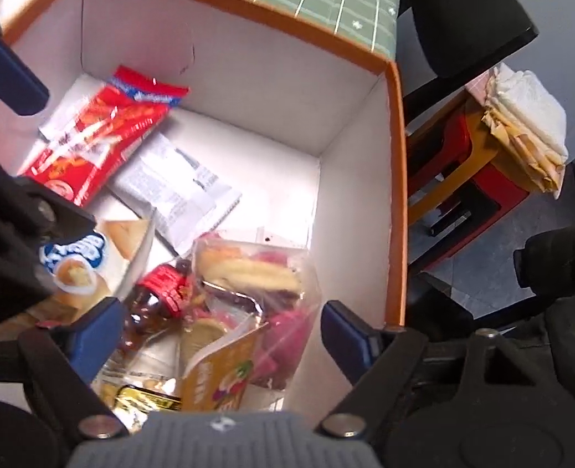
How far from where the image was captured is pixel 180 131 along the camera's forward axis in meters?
0.30

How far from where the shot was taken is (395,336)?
98mm

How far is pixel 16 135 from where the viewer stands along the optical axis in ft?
0.69

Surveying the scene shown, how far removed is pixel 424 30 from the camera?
0.60 m

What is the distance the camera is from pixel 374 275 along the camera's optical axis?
0.20 metres

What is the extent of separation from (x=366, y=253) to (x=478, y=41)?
44.4cm

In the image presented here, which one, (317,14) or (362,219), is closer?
(362,219)

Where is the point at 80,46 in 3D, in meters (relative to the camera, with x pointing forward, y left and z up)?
(0.256, 0.149, 0.138)

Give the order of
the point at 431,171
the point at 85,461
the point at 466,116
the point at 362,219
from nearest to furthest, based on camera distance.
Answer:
the point at 85,461, the point at 362,219, the point at 466,116, the point at 431,171

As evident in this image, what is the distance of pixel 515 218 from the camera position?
5.356ft

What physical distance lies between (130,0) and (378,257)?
214 mm

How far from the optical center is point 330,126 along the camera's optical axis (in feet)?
0.99

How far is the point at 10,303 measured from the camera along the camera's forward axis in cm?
7.6

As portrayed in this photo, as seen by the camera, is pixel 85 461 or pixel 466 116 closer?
pixel 85 461

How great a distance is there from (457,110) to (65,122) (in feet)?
2.98

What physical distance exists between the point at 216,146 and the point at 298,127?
0.06 m

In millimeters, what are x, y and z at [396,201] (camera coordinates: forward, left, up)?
(198, -54, 15)

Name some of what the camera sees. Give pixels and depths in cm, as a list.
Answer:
- small red-capped bottle [163,283]: 21.8 cm
- silver wrapper [174,188]: 26.5 cm
- red packet [97,143]: 23.2 cm
